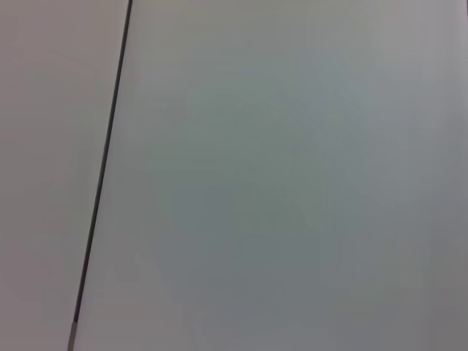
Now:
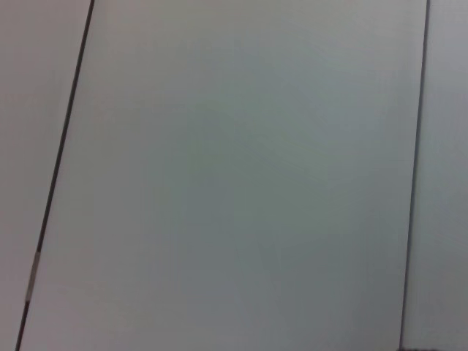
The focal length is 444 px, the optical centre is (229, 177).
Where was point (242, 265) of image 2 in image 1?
[294, 325]
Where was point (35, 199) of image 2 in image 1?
[71, 264]
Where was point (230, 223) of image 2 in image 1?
[278, 278]
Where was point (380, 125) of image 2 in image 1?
[436, 160]
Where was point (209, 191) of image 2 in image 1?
[252, 243]
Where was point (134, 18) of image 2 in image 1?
[165, 71]
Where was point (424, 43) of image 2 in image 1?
out of view
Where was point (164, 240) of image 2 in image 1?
[207, 301]
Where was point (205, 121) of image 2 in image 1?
[243, 169]
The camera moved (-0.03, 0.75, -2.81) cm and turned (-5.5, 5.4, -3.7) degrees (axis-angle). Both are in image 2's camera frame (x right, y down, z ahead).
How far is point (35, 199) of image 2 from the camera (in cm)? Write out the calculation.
Same point in image 1: (71, 264)
Lens distortion: small
Corrected for the turn = (71, 264) rotated by (5.5, -5.4, 3.7) degrees = (20, 211)
Parallax in x = 20 − 35 = -15 px
Pixels from centre = 20 − 229 = -209 px
Depth = (focal length × move right − pixels from centre × move ahead) ÷ parallax = (444 × (-0.03) − (-209) × (-2.81)) ÷ (-15) = (-13.32 − 587.29) ÷ (-15) = -600.61 ÷ (-15) = 40.0 cm
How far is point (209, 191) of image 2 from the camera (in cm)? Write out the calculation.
Same point in image 1: (252, 243)
Lens distortion: small
Corrected for the turn = (252, 243) rotated by (5.5, -5.4, 3.7) degrees = (207, 200)
Parallax in y = 200 − 191 = 9 px, too small to triangulate
Depth ≈ 44.4 cm
